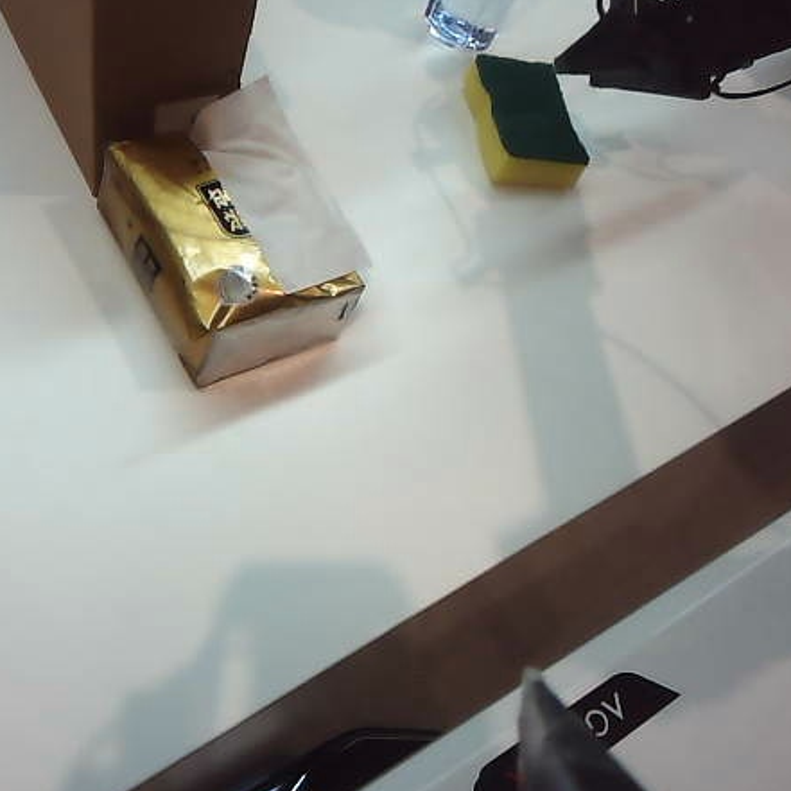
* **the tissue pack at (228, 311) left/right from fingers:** 0.038 meters left
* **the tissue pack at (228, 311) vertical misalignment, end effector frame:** 0.092 meters down
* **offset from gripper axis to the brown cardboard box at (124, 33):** 0.089 meters left, 0.035 meters up
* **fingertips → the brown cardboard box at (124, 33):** 0.389 meters
